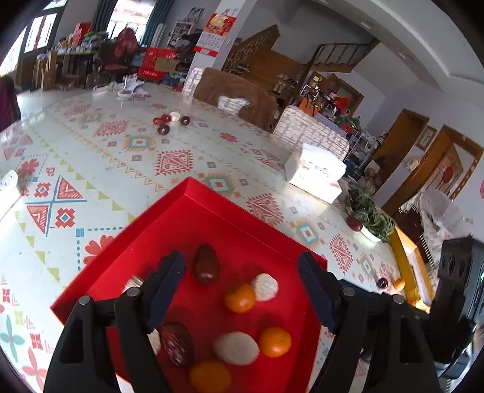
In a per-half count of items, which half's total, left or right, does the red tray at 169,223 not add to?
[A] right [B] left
[A]
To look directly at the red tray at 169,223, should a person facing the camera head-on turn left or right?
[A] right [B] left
[A]
